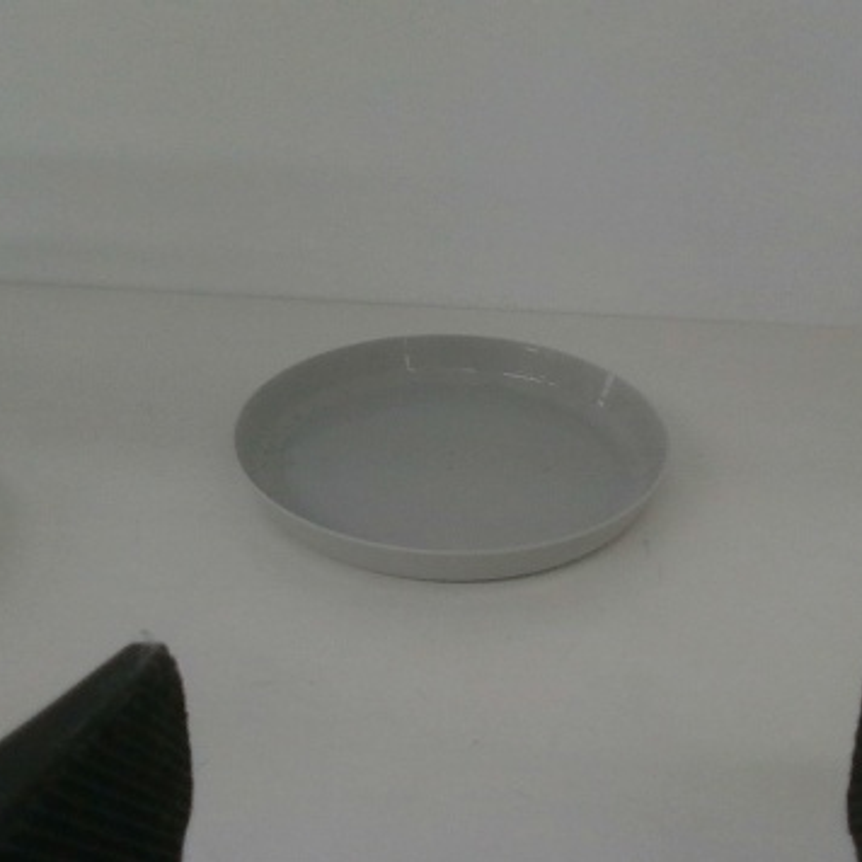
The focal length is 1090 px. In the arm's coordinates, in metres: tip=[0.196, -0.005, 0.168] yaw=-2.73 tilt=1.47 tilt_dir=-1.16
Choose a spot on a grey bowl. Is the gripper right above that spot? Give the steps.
Grey bowl: at (454, 449)
Going straight down, the gripper lands: below the image
Error right in the image ≈ -0.007 m
Error up in the image ≈ 0.340 m
Image right, in the arm's axes = (cos(yaw), sin(yaw)) = (cos(-2.73), sin(-2.73)) = (-0.916, -0.400)
Image up, in the arm's axes = (-sin(yaw), cos(yaw)) = (0.400, -0.916)
Move = error right × image right + error up × image up = -0.007 × (-0.916, -0.400) + 0.340 × (0.400, -0.916) = (0.142, -0.309) m
New position = tip + move = (0.196, -0.005) + (0.142, -0.309) = (0.338, -0.314) m
Distance to move = √(0.142² + (-0.309)²) = 0.340 m
Lined up (within 0.02 m)? 0.340 ≥ 0.02, so no
